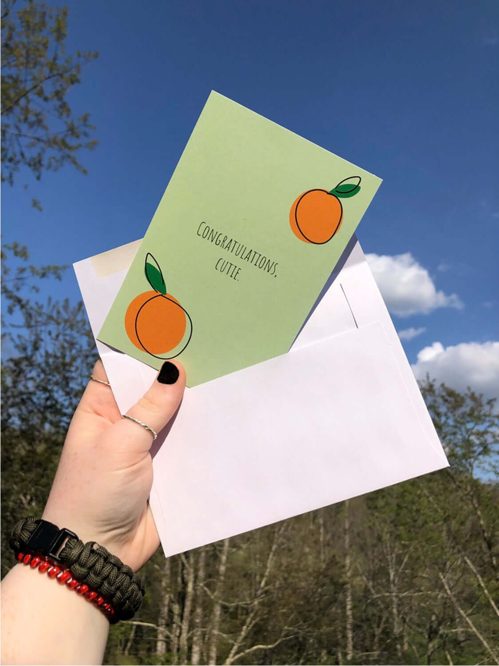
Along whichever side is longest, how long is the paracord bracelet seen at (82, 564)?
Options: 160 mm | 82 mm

82 mm

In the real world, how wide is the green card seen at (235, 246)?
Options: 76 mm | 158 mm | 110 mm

110 mm

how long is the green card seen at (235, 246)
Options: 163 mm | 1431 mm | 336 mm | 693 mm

163 mm

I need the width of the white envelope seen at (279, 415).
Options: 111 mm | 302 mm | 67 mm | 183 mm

183 mm

